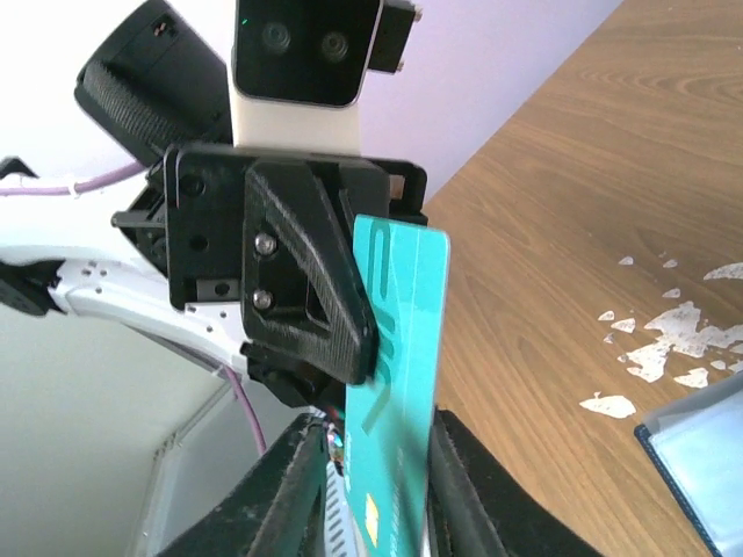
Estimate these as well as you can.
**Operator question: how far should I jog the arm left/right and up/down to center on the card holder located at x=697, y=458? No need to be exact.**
right 7 inches, then down 5 inches

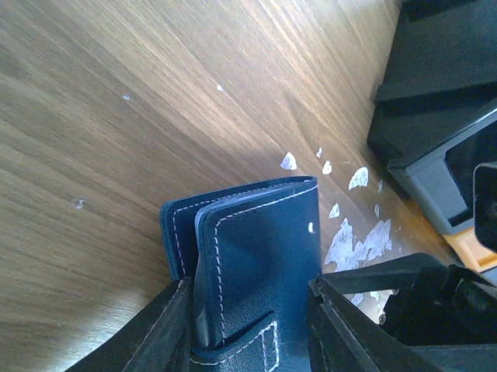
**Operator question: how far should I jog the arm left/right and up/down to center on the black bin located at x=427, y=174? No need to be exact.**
right 4 inches, then up 0 inches

